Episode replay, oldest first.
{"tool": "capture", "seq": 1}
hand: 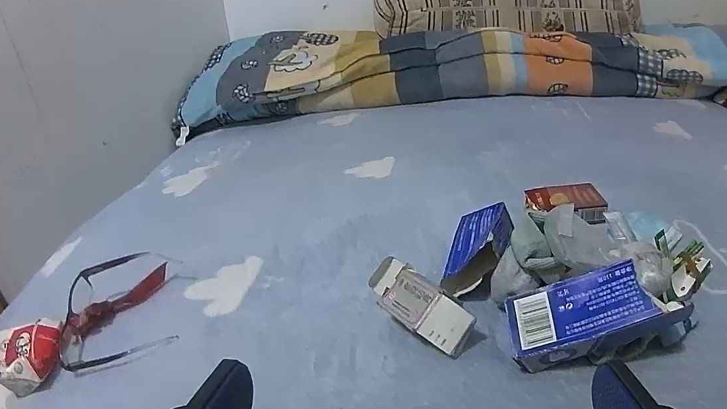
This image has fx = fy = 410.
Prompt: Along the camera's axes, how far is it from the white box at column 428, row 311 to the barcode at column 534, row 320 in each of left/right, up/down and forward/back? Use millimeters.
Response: Right by 72 mm / down by 4 mm / back by 21 mm.

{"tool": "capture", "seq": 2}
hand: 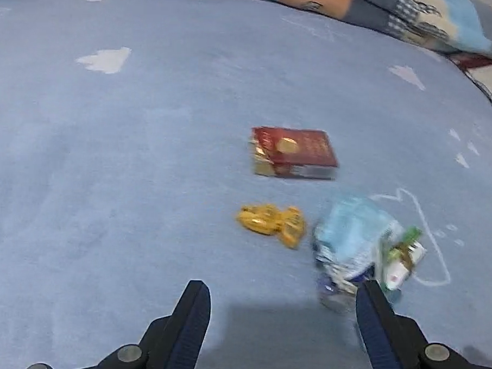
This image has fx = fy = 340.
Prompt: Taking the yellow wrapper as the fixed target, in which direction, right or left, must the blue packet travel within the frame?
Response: Left.

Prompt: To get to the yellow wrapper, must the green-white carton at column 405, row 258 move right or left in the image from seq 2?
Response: Left.

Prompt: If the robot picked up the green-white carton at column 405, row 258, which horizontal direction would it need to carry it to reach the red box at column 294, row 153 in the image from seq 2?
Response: Left.

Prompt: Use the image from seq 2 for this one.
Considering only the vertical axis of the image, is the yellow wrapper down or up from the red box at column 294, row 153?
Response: Down.

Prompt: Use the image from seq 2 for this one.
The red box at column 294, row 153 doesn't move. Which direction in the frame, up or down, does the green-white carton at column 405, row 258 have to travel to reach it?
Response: Up.

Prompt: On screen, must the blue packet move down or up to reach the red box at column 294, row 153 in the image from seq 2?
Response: Up.

